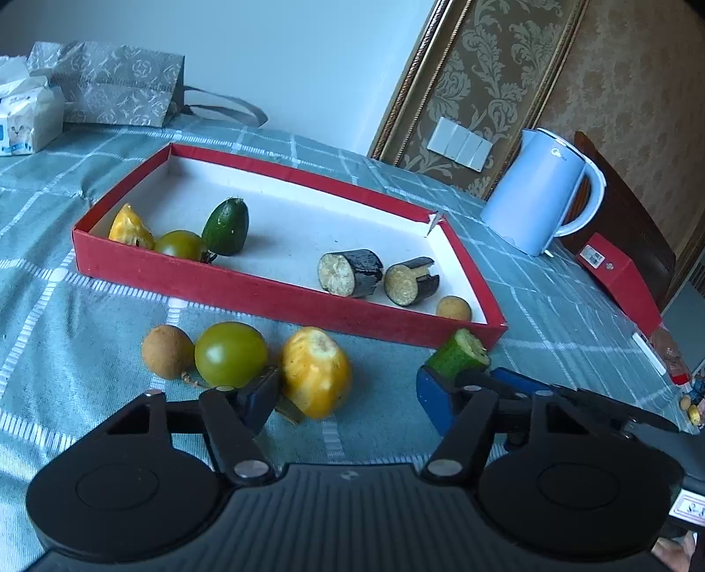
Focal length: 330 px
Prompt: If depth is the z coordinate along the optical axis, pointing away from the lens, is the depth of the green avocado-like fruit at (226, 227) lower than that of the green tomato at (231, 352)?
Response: No

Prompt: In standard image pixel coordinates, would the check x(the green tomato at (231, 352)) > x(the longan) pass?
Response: No

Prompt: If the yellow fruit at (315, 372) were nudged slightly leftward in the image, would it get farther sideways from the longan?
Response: Yes

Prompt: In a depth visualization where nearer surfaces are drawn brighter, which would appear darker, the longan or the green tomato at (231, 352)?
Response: The longan

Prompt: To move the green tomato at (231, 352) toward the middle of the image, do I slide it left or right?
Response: Right

